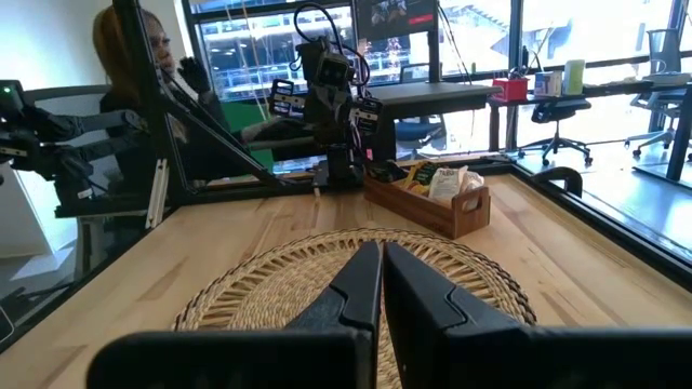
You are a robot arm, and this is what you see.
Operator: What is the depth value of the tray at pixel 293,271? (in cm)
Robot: About 45.8 centimeters.
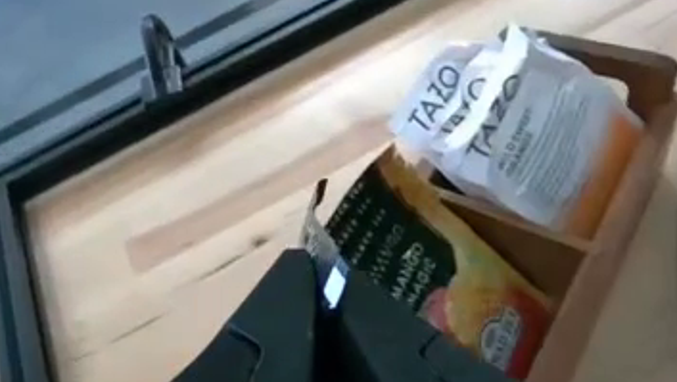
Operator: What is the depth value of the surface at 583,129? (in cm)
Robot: About 24.2 centimeters.
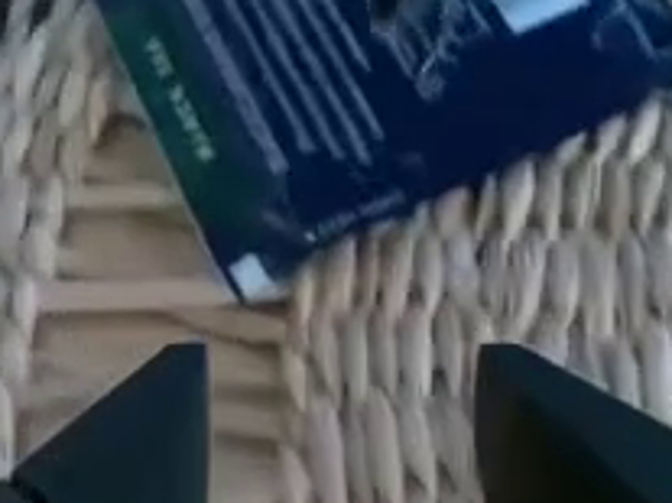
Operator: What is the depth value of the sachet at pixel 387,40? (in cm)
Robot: About 15.5 centimeters.
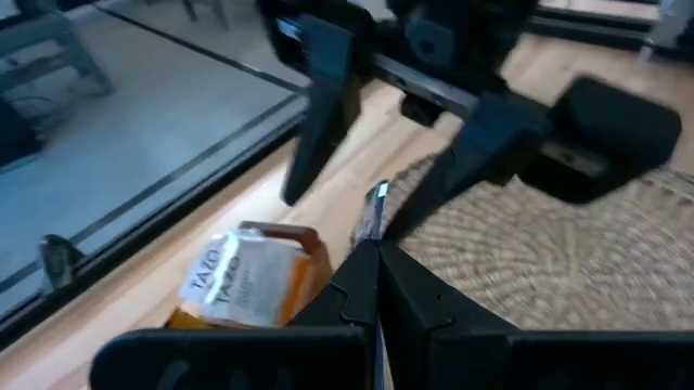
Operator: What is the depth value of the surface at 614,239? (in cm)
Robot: About 31.1 centimeters.
